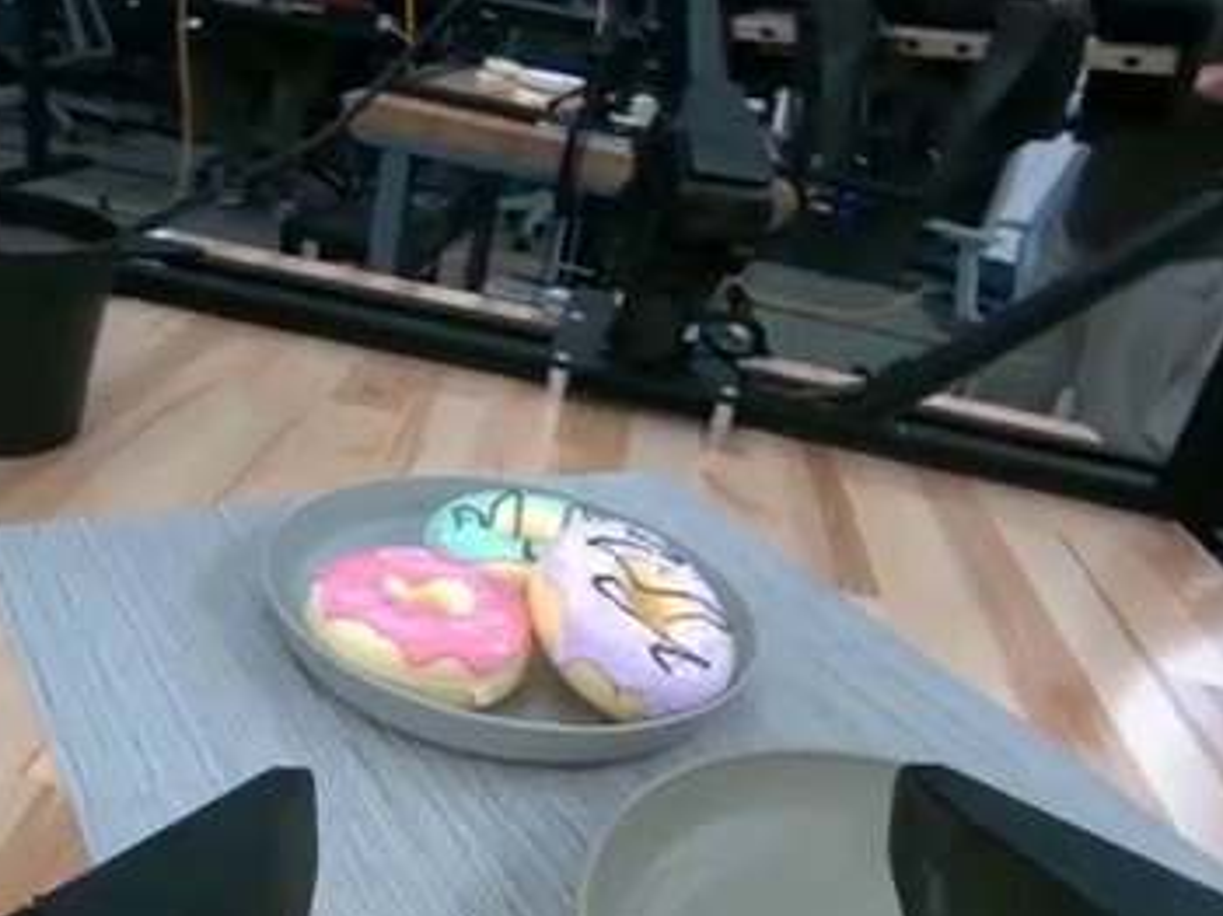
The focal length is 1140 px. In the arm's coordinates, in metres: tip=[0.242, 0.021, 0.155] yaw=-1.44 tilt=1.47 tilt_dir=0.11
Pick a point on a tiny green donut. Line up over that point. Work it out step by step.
Tiny green donut: at (490, 529)
Spot straight below the gripper: below the picture
Offset right in the picture ≈ 0.000 m
Offset up in the picture ≈ 0.344 m
Picture right, in the arm's axes = (cos(yaw), sin(yaw)) = (cos(-1.44), sin(-1.44)) = (0.130, -0.991)
Picture up, in the arm's axes = (-sin(yaw), cos(yaw)) = (0.991, 0.130)
Move = offset right × picture right + offset up × picture up = 0.000 × (0.130, -0.991) + 0.344 × (0.991, 0.130) = (0.341, 0.045) m
Goal = tip + move = (0.242, 0.021) + (0.341, 0.045) = (0.583, 0.066) m
Length of the move = √(0.341² + 0.045²) = 0.344 m
Already lined up (within 0.02 m)? 0.344 ≥ 0.02, so no
